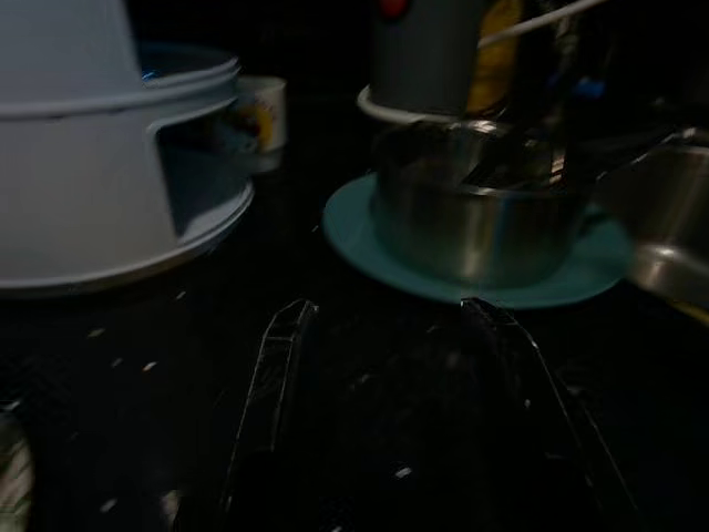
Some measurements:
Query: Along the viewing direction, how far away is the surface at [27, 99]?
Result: 0.214 metres from the camera.
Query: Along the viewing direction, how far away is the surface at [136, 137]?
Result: 0.246 metres from the camera.
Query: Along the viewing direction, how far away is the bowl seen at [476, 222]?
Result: 0.260 metres from the camera.
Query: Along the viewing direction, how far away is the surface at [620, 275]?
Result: 0.273 metres from the camera.
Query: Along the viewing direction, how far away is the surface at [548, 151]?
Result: 0.321 metres from the camera.
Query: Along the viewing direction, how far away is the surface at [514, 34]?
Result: 0.525 metres from the camera.
